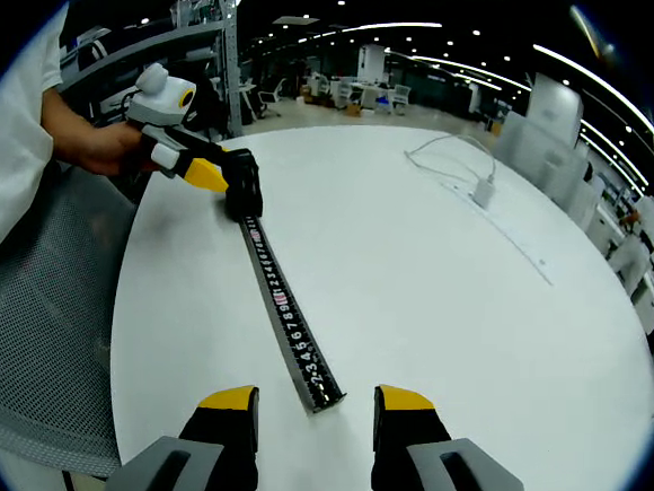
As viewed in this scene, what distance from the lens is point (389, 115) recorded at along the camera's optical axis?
12.965ft

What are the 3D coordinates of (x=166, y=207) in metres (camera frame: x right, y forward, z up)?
(-0.258, 0.322, 0.069)

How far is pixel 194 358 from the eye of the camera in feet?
0.536

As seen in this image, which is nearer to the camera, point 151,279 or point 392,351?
point 392,351

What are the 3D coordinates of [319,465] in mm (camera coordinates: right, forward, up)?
(-3, 114, -152)

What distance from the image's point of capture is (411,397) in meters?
0.081

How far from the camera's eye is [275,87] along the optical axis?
3.773 meters

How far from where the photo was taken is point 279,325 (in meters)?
0.196

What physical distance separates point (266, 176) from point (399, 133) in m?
0.514

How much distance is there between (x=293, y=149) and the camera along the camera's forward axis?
0.494 metres

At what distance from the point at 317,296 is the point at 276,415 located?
0.381 feet

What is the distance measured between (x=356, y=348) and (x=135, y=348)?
20.9 centimetres

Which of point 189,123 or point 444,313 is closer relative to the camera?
point 444,313

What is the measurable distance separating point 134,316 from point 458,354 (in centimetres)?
32.7

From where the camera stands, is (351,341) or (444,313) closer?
(351,341)

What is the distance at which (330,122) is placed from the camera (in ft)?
10.774

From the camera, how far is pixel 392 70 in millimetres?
4245

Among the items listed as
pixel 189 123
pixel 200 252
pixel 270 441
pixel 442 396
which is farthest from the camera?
pixel 189 123

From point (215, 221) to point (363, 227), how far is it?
7.74 inches

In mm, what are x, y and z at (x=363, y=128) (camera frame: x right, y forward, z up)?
(118, 690, 374)

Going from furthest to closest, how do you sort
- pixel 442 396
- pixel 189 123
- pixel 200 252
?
pixel 189 123, pixel 200 252, pixel 442 396

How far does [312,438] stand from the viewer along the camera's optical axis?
0.129m

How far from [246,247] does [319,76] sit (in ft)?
16.569
